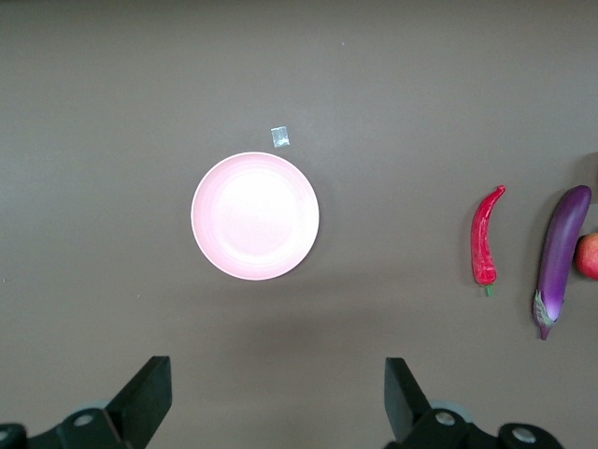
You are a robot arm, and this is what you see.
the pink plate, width 19.6 centimeters.
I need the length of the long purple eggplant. 22.8 centimeters.
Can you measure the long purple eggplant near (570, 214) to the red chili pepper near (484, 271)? 15.0 centimeters.
